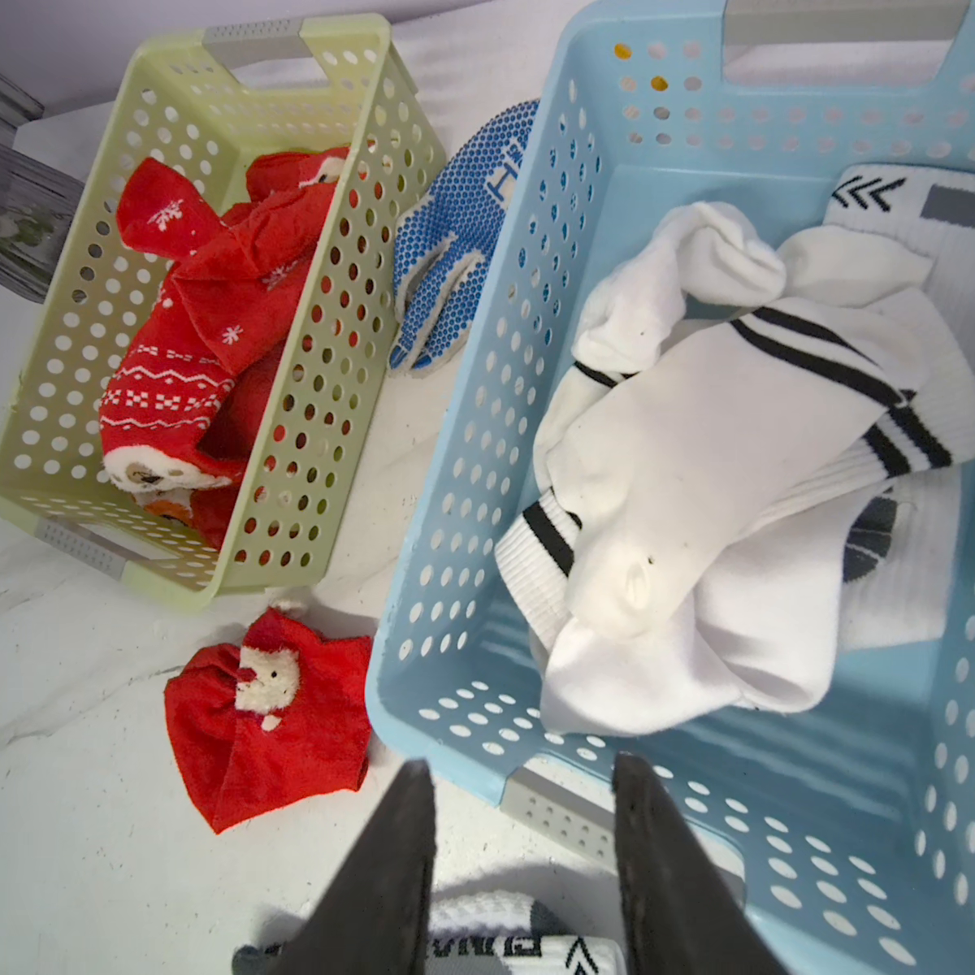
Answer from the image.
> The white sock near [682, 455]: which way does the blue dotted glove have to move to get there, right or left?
Right
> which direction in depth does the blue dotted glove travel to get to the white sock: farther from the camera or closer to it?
Closer
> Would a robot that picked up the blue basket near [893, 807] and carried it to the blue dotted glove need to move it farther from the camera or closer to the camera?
Farther
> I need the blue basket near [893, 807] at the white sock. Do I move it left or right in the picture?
Left
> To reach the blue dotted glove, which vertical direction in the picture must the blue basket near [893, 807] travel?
Up
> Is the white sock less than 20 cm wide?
Yep
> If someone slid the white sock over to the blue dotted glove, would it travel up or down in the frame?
Up
